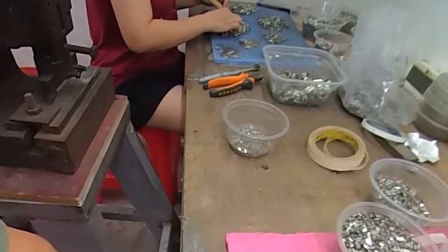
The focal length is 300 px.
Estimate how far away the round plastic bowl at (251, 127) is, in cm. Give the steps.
Edge pixels: (224, 122), (289, 123)
Physical size across the line of sight ≈ 11.9 cm
Size in the image = √((289 − 224)² + (123 − 122)²) = 65 px
Distance = focal length × physical size ÷ size in the image = 300 × 11.9 ÷ 65 = 54.9 cm
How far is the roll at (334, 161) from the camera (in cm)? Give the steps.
Edge pixels: (306, 149), (366, 149)
Physical size across the line of sight ≈ 11.0 cm
Size in the image = 366 − 306 = 60 px
Distance = focal length × physical size ÷ size in the image = 300 × 11.0 ÷ 60 = 55.0 cm
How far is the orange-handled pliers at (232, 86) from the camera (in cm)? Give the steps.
Edge pixels: (204, 89), (261, 75)
Physical size across the line of sight ≈ 13.7 cm
Size in the image = √((261 − 204)² + (89 − 75)²) = 59 px
Distance = focal length × physical size ÷ size in the image = 300 × 13.7 ÷ 59 = 69.7 cm
